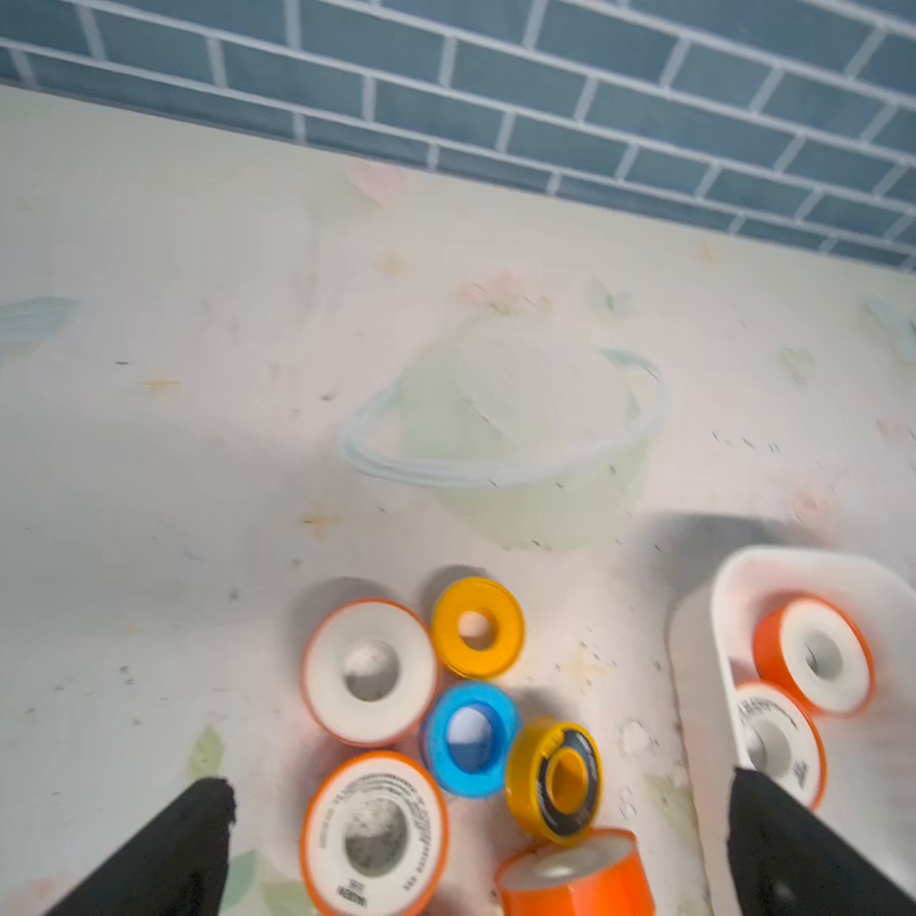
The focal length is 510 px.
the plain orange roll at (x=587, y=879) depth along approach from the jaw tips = 6.8 centimetres
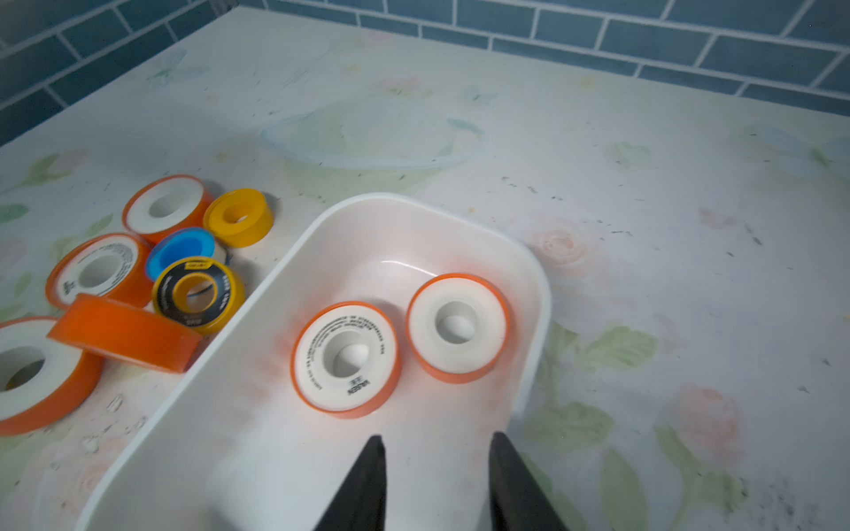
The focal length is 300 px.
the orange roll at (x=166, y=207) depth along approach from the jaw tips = 23.5 centimetres
